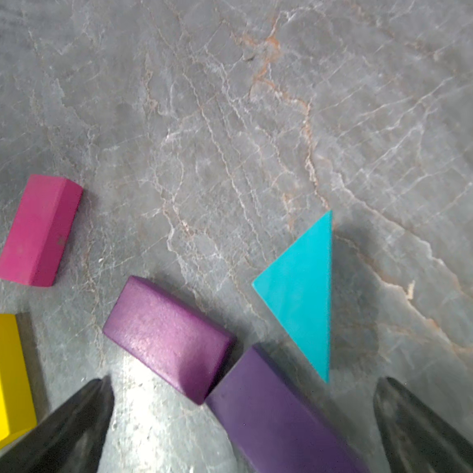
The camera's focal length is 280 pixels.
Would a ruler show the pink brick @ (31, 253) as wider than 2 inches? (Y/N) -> N
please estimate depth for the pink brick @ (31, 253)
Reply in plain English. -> The camera depth at the pink brick @ (31, 253) is 6.0 inches.
